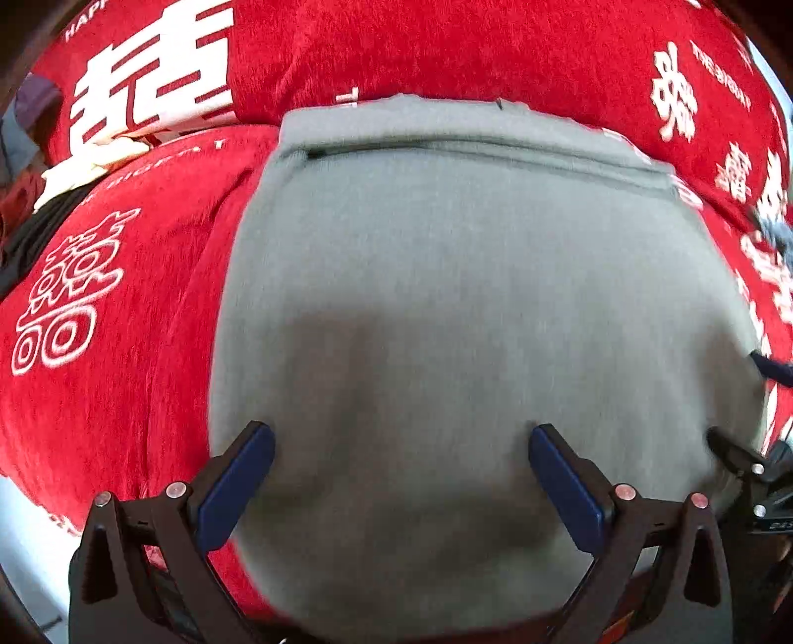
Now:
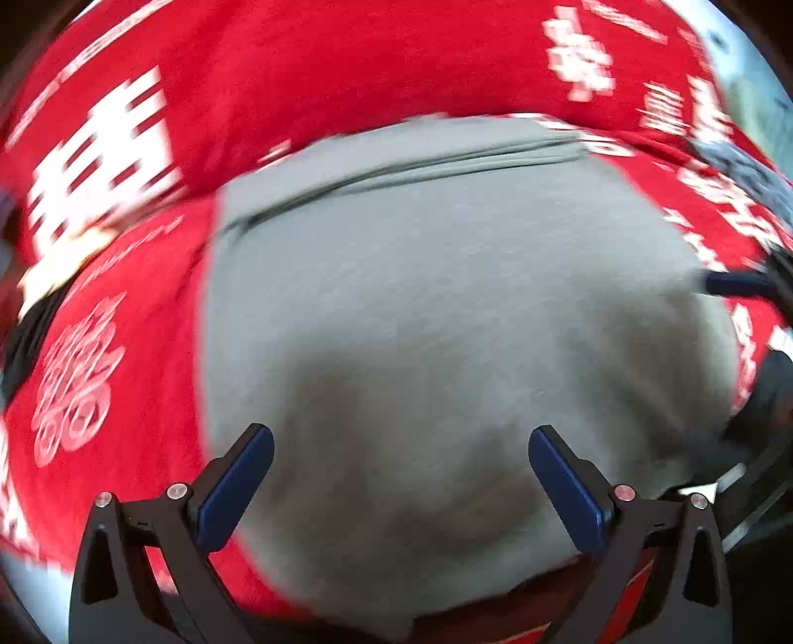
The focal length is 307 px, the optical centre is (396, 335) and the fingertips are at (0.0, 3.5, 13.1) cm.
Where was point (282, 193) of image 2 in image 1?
[359, 133]
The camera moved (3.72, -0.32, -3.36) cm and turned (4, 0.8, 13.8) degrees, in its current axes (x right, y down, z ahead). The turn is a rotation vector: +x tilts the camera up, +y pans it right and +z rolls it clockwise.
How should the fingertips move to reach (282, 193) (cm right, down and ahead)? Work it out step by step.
In image 1: (359, 133)
Lens distortion: too large to triangulate
Depth ~ 26.4 cm
Right of the camera ~ -11.2 cm
Down from the camera ~ -14.0 cm
Offset = (right, down, depth) - fingertips = (-11.2, -14.0, 26.4) - (0.0, 3.5, 13.1) = (-11.2, -17.5, 13.3) cm
Between the fingers? no
